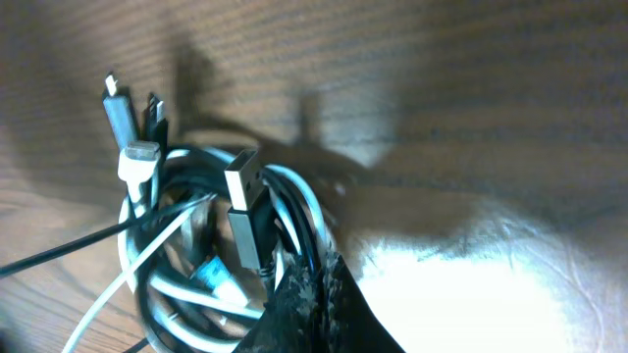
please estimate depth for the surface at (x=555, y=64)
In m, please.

~0.072 m

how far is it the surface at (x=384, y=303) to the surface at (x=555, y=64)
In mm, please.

~86 mm

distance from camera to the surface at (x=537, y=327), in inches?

~3.6 in

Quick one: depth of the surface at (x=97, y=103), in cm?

~14.6 cm

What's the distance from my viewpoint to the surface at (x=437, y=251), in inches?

~3.8 in

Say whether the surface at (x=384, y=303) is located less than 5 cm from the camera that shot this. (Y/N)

N

